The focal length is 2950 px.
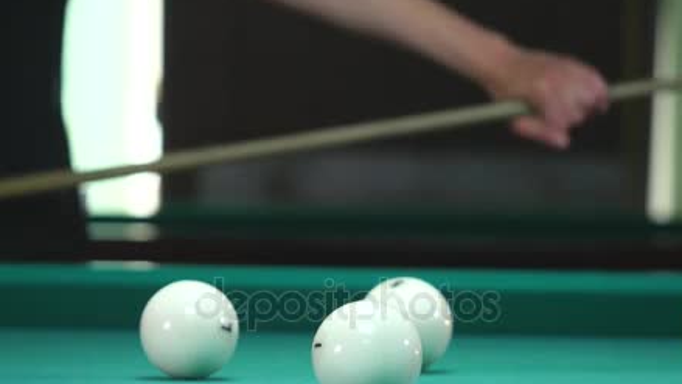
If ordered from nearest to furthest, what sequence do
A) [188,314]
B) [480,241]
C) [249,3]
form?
[188,314] < [480,241] < [249,3]

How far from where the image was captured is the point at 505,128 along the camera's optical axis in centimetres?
1841

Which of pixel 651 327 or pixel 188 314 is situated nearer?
pixel 188 314

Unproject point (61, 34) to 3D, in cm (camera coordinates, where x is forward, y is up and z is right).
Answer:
(743, 40, -71)

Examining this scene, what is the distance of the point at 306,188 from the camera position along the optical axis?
18772 millimetres

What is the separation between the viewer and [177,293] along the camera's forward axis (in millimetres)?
5337

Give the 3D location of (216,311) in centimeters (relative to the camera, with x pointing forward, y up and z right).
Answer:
(521, -21, -22)

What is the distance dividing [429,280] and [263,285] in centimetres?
50

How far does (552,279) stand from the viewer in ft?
23.7

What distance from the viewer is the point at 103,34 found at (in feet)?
59.3

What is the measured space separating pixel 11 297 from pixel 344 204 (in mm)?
11839

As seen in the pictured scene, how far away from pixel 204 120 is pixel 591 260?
6.34m

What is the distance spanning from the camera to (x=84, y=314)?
692 cm

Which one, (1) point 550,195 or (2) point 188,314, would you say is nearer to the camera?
(2) point 188,314

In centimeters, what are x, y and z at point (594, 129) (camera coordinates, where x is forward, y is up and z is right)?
(1861, 39, 160)

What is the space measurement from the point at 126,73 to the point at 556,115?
1250 centimetres

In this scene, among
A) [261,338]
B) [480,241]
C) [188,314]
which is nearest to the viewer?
[188,314]

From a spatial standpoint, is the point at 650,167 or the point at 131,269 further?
the point at 650,167

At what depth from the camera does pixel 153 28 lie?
60.2ft

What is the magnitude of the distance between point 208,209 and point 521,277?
28.0ft

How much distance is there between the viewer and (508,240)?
524 inches

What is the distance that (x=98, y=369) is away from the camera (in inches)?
212

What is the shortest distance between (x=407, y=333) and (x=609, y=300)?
247cm
